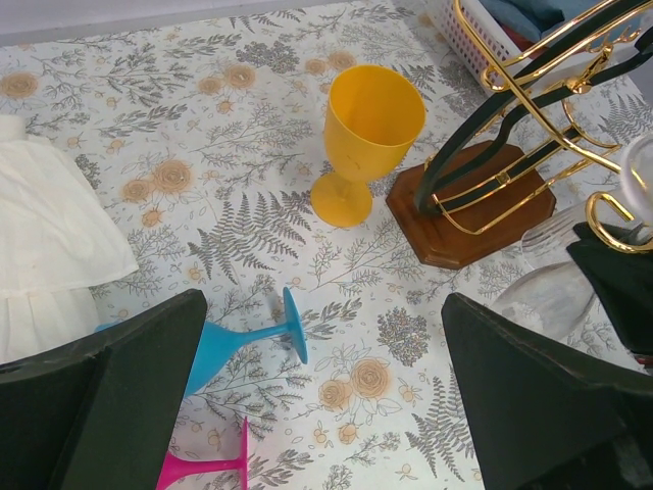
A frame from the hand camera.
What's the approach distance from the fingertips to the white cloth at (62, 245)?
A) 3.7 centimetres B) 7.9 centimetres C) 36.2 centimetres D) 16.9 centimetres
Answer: D
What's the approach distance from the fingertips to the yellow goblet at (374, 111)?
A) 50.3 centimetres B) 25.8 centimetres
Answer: B
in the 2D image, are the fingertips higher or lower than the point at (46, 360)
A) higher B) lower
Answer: A
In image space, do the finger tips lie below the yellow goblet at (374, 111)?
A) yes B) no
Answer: A
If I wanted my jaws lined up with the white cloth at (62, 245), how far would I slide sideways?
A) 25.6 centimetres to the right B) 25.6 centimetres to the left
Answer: B
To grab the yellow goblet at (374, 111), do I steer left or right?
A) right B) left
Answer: A
